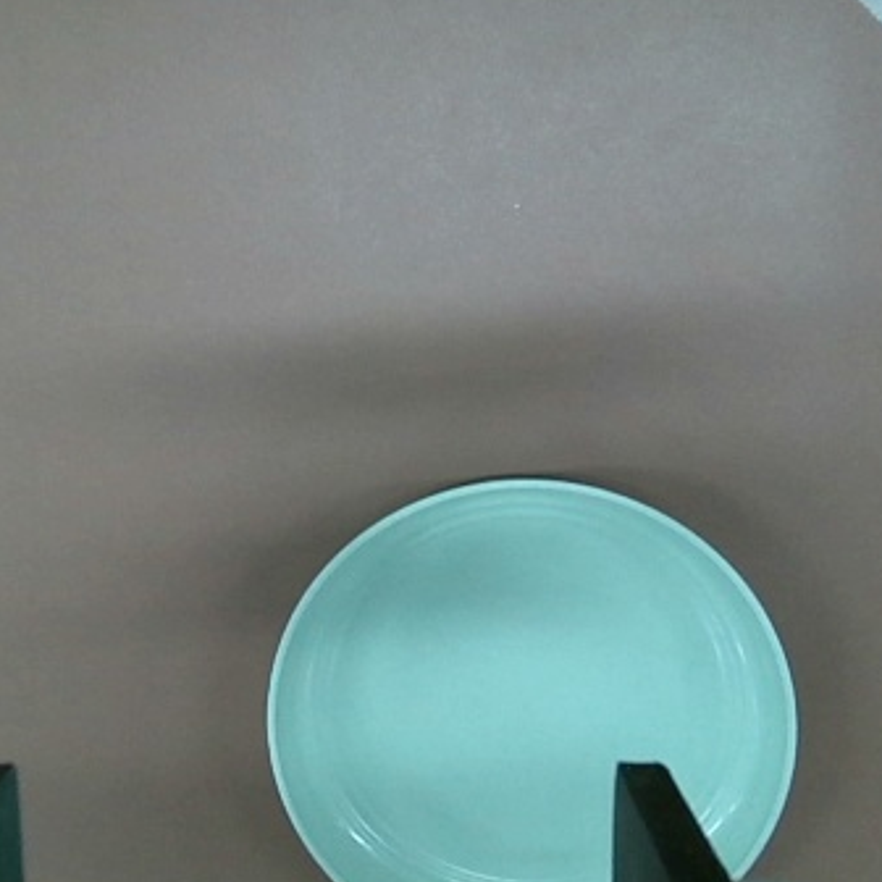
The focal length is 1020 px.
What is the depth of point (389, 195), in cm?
37.9
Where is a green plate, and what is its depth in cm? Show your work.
Location: (523, 633)
Edges: (318, 860), (738, 580)
Size in pixels = √((738 - 318)² + (860 - 580)²) = 505 px
Real size ≈ 19.6 cm
Distance from the camera = focal length · real size / size in pixels = 1020 · 19.6 / 505 = 39.6 cm
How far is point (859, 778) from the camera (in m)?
0.397
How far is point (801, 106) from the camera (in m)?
0.360
